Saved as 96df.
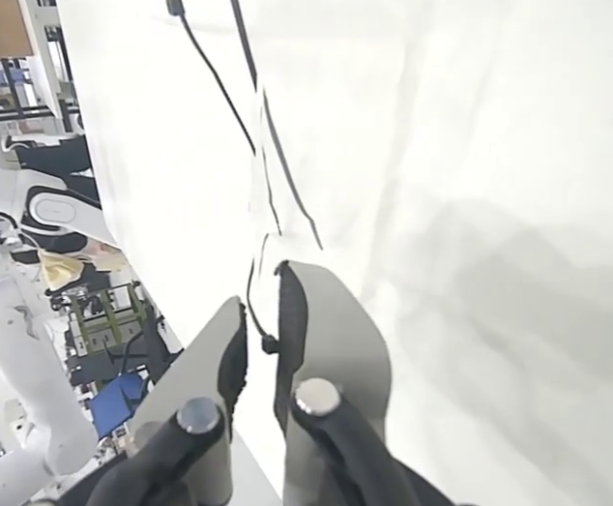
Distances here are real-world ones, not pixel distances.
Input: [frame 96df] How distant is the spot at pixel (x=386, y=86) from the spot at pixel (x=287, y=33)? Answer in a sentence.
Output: It's about 5.6 centimetres.
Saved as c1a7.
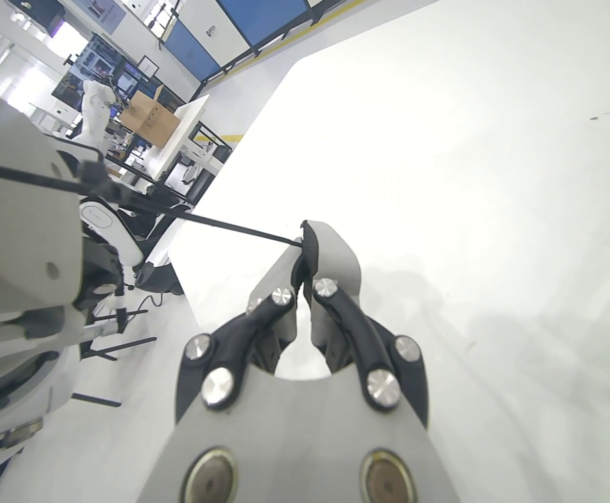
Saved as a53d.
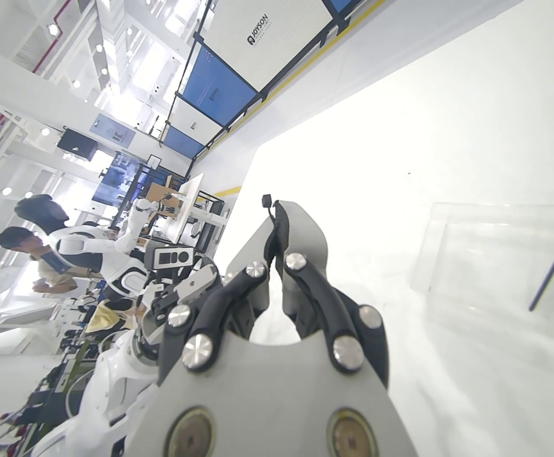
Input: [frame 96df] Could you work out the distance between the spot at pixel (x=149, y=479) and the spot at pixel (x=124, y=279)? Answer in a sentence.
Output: I'd say 409.4 centimetres.
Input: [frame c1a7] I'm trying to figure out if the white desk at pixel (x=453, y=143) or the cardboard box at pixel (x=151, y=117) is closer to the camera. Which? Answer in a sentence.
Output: The white desk is closest.
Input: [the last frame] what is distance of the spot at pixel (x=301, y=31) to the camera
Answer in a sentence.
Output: It's roughly 200.2 centimetres from the lens.
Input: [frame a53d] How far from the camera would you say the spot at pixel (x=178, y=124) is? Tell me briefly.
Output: 409.8 centimetres from the camera.
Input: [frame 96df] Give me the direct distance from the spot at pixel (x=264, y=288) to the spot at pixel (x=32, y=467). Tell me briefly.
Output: 67.8 centimetres
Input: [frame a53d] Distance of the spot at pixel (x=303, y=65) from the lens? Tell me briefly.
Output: Estimated at 223.2 centimetres.
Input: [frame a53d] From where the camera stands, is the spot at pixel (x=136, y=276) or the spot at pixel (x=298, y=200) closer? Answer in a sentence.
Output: The spot at pixel (x=298, y=200) is closest.
